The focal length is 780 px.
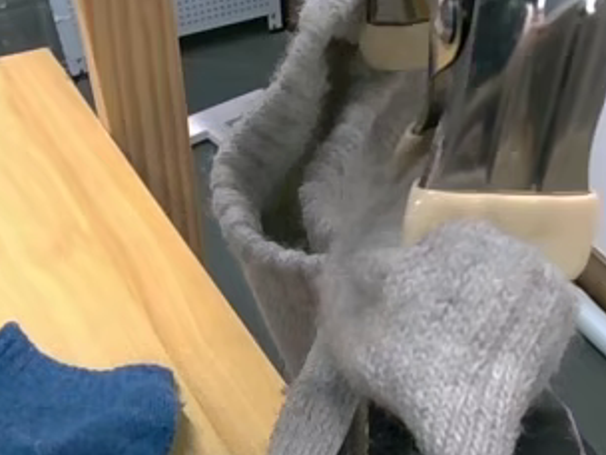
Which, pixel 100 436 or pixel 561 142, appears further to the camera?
pixel 100 436

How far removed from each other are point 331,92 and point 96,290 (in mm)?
221

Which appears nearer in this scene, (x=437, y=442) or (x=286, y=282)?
(x=437, y=442)

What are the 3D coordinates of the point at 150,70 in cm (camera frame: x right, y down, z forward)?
(-7.8, -8.1, 42.7)

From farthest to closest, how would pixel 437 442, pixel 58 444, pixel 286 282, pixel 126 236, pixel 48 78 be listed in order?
pixel 48 78, pixel 126 236, pixel 58 444, pixel 286 282, pixel 437 442

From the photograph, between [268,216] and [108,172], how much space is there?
27.6 cm

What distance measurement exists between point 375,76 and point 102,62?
0.29 meters

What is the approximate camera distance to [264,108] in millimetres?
159

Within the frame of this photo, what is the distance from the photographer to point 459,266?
75 mm

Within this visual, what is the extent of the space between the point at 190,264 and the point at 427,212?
285 mm

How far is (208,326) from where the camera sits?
1.078 feet

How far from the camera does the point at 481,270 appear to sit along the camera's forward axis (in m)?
0.07

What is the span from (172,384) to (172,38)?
0.678 ft

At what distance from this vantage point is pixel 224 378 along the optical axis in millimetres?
305

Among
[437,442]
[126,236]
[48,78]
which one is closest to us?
[437,442]

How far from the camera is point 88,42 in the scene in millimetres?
410

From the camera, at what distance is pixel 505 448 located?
66 millimetres

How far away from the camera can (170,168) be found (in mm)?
468

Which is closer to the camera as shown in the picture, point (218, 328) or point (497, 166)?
point (497, 166)

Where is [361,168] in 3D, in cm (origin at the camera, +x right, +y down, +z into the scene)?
(1.1, -1.1, 14.4)

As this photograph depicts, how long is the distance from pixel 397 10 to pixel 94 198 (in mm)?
285

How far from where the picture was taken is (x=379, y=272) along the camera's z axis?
8.4 centimetres

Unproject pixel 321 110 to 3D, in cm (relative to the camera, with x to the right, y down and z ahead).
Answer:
(0.4, -2.3, 15.7)
